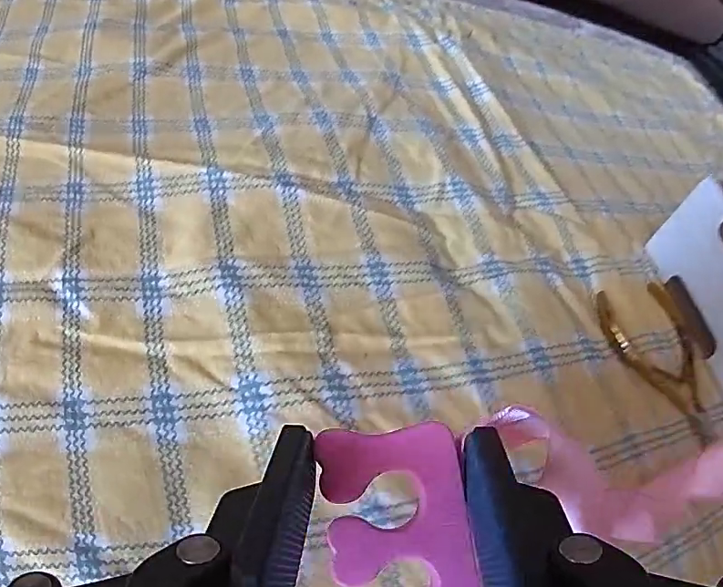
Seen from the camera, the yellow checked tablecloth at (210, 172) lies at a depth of 8.7 inches.
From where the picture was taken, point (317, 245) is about 8.5 inches away.
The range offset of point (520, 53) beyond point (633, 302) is 4.9 inches.
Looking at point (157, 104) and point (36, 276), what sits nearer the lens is point (36, 276).
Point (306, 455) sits 4.6 inches from the camera.
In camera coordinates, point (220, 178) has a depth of 8.6 inches.
